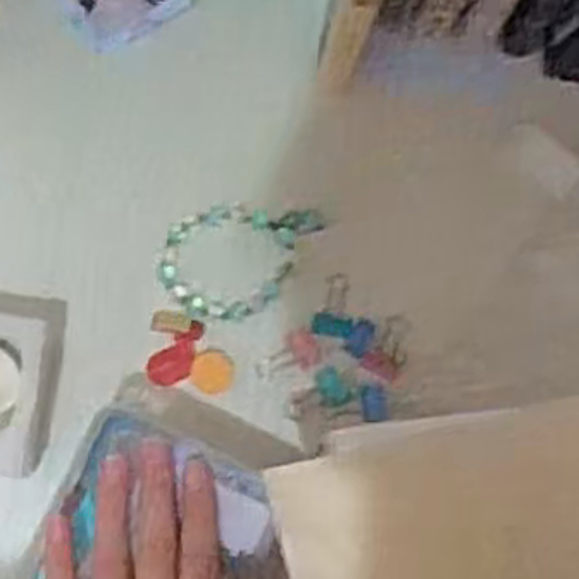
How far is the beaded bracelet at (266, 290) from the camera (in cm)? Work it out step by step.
Endpoints: (168, 230), (323, 230)
True span ≈ 8.2 cm
Span in pixels = 323 - 168 = 155 px
Focal length ≈ 1140 px
Depth = focal length · true span / span in pixels = 1140 · 8.2 / 155 = 60.3 cm
